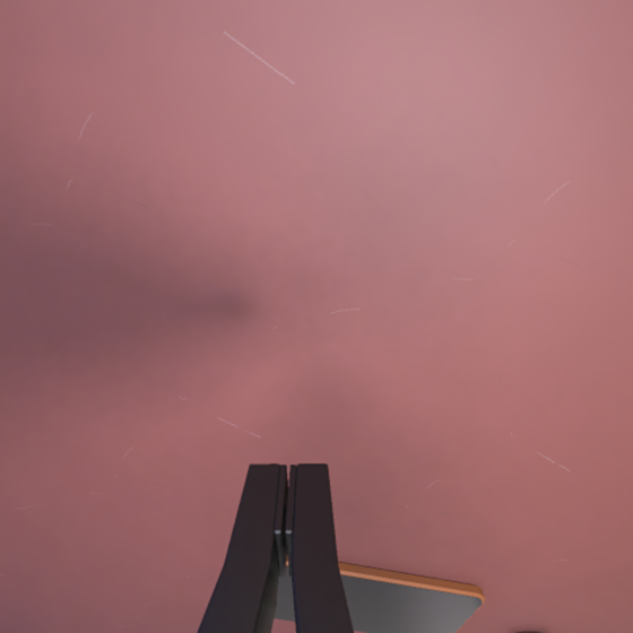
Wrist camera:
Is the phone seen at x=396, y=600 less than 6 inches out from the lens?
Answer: No
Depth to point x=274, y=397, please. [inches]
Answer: 9.1
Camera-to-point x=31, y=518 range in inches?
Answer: 11.4
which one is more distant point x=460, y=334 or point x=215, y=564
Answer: point x=215, y=564
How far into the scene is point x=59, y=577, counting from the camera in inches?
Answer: 12.9
